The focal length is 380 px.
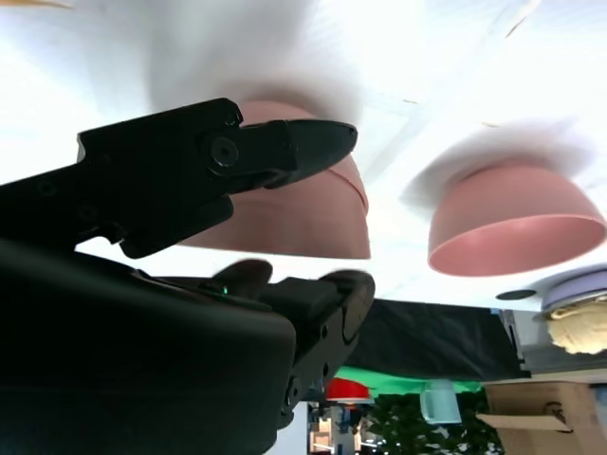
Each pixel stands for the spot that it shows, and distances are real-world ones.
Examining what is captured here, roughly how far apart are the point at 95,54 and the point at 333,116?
0.13 metres

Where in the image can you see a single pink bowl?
(512, 223)

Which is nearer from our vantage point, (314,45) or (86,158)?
(86,158)

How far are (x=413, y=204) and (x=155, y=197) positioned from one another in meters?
0.28

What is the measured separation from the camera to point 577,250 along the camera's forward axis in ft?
0.88

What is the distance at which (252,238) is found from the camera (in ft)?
0.48

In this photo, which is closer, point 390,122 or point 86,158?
point 86,158

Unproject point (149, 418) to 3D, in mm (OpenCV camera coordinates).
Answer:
(-27, 32, 63)

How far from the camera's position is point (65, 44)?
0.18m

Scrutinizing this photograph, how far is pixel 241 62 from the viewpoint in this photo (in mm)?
193

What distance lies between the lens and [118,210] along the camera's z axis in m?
0.07

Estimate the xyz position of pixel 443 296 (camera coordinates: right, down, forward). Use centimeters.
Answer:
(21.8, 10.4, 59.3)

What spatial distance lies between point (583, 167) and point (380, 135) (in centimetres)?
15.8

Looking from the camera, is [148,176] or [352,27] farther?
[352,27]

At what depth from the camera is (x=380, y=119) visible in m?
0.23

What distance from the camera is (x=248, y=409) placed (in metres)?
0.08

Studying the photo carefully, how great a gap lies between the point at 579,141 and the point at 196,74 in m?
0.25

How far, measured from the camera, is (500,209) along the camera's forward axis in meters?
0.23
